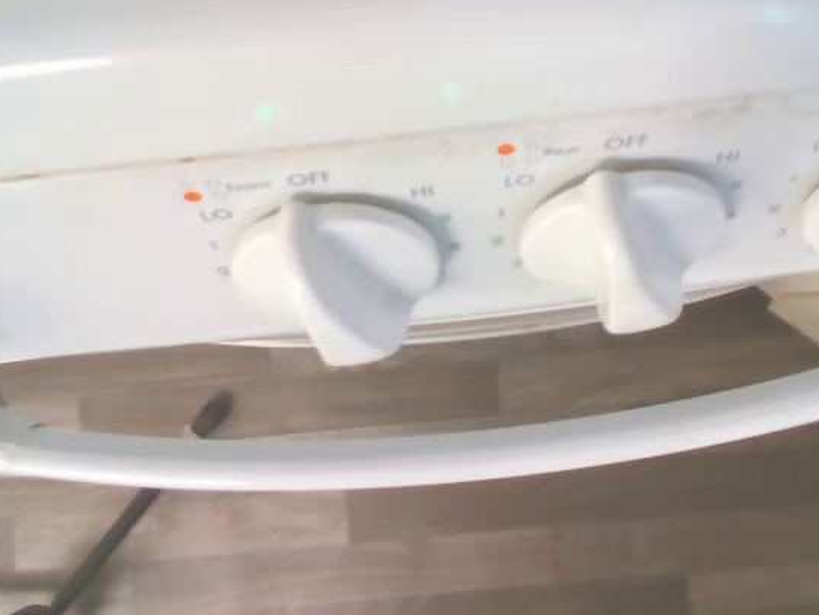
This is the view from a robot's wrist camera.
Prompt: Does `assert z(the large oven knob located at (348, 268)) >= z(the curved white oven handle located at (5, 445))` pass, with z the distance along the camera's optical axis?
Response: no

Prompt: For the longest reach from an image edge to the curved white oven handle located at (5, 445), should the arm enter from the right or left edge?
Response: right

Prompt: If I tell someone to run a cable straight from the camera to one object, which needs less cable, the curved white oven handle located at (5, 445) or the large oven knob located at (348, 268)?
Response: the large oven knob

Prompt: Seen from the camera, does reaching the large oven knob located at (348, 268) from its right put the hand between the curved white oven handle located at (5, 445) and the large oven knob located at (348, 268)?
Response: no

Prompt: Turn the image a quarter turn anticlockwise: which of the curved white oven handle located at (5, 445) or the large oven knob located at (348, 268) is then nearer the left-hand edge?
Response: the large oven knob

